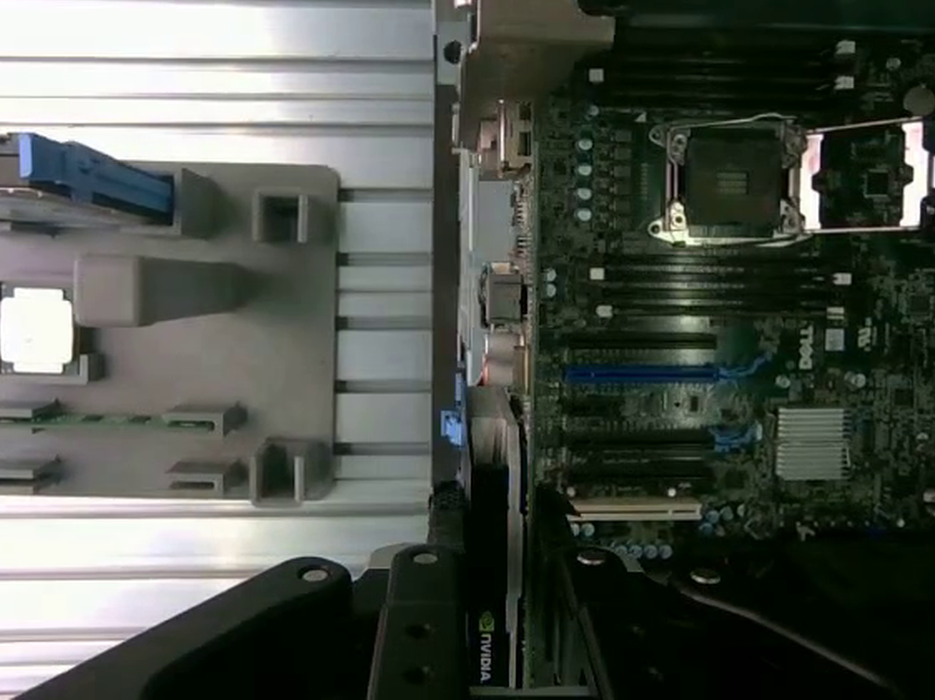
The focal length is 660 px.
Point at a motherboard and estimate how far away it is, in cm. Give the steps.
Position in the image: (736, 208)
Endpoints: (740, 48), (744, 540)
Apparent span = sqrt((744 - 740)^2 + (540 - 48)^2) = 492 px
Real span: about 30.0 cm
Distance = focal length * real span / apparent span = 660 * 30.0 / 492 = 40.2 cm
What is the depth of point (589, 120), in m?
0.39
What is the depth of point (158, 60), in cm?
40.0
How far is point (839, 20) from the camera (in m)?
0.38
